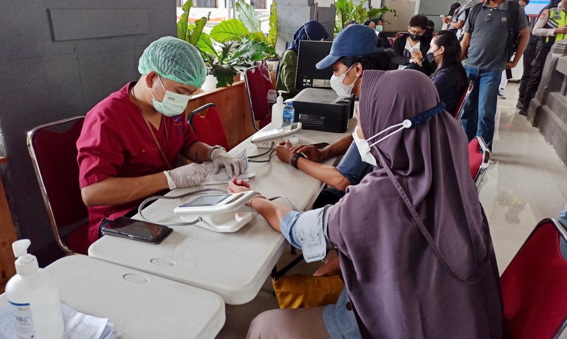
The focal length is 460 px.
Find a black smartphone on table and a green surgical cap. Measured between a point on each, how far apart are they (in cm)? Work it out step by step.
Black smartphone on table: pixel (136, 230), depth ~ 112.8 cm
Green surgical cap: pixel (174, 61), depth ~ 139.7 cm
Gap across the image ~ 48.0 cm
Depth gap = 139.7 - 112.8 = 26.9 cm
Distance = sqrt(gap across the image**2 + depth gap**2) = sqrt(48.0**2 + 26.9**2) = 55.0 cm
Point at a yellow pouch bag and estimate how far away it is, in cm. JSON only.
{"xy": [307, 290], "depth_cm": 121.5}
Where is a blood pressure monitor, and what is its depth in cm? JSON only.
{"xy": [217, 211], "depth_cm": 111.7}
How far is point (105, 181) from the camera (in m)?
1.30
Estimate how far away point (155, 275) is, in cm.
100.5
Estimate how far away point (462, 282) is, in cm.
99.7
